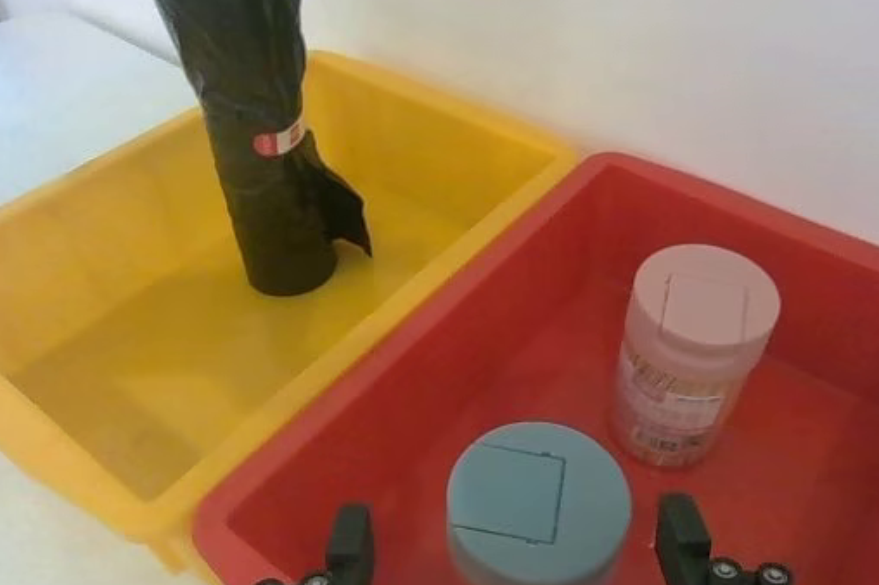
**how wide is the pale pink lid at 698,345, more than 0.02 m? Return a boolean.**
True

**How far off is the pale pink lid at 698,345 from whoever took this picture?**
22.1 cm.

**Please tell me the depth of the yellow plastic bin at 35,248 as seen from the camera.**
29.6 cm.

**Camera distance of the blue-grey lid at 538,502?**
17.9 cm.

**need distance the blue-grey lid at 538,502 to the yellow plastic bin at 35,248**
25.8 cm.

